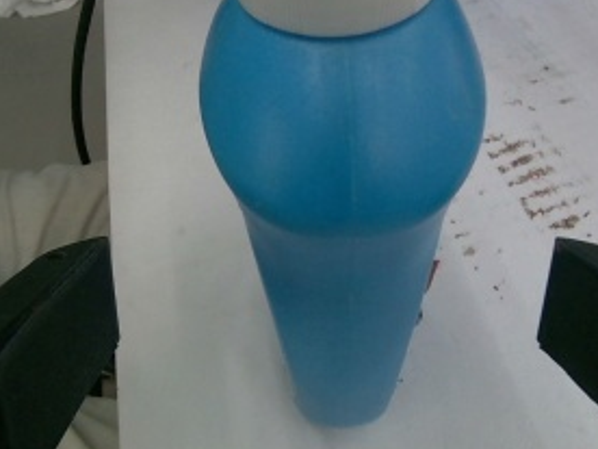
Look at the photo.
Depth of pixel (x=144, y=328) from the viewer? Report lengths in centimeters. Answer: 23.2 centimeters
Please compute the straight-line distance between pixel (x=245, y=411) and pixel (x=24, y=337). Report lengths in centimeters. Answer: 15.9 centimeters
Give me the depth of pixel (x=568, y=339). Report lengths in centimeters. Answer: 9.0 centimeters
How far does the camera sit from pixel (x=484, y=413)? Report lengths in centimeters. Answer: 20.1 centimeters
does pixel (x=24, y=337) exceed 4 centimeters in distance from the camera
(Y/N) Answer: Y
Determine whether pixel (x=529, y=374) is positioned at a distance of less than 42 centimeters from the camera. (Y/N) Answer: Y
